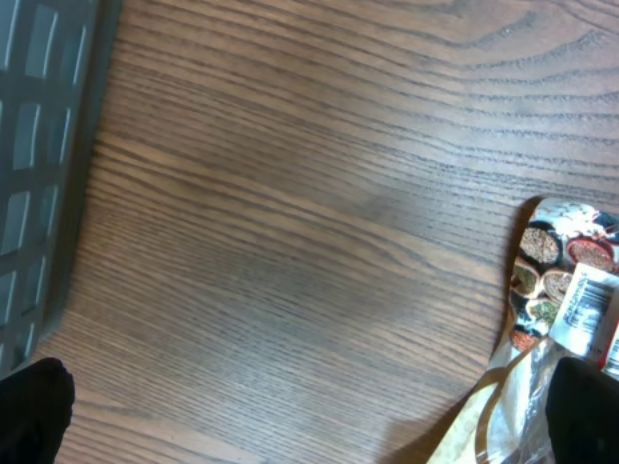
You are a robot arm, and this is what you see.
- How far away does pixel (394, 446) sit from the point where this was shot?
[A] 55 mm [B] 258 mm [C] 119 mm [D] 26 mm
- [B] 258 mm
- How far back from the lens is pixel (518, 59)?
[A] 314 mm [B] 145 mm [C] 213 mm
- [C] 213 mm
- Distance of pixel (23, 355) from the lens?
[A] 122 mm [B] 222 mm
- [B] 222 mm
- What's the z-distance of pixel (495, 408) from the camera?
[A] 154 mm [B] 239 mm
- [B] 239 mm
- Along the viewing direction, how far away is pixel (50, 284)?
[A] 110 mm [B] 24 mm [C] 51 mm [D] 235 mm
- [D] 235 mm
- What's the depth to pixel (99, 442)?
[A] 159 mm [B] 280 mm
- [B] 280 mm
- Is distance camera to pixel (570, 52) smaller than 150 mm?
[A] No [B] Yes
- [A] No
- In three-dimensional space, how far apart are pixel (570, 52) and pixel (50, 284)?
[A] 295 mm [B] 527 mm [C] 941 mm
- [A] 295 mm
